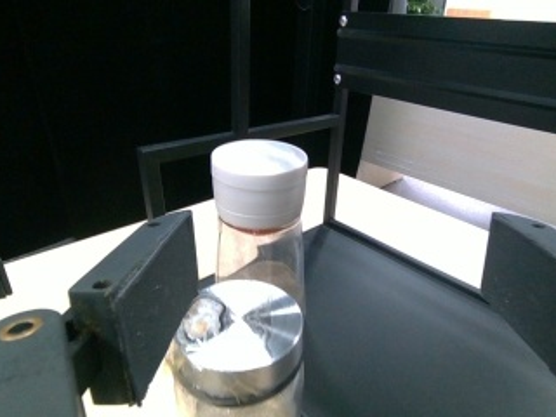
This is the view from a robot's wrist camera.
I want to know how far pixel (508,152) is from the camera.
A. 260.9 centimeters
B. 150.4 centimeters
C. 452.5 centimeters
B
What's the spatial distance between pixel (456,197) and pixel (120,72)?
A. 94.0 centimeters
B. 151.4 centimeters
B
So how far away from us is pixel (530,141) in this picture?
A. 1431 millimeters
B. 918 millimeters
A
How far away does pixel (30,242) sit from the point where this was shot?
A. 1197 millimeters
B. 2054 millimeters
A
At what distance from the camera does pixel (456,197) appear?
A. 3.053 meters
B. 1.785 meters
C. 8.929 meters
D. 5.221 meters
B
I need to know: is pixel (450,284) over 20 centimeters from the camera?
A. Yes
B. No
A
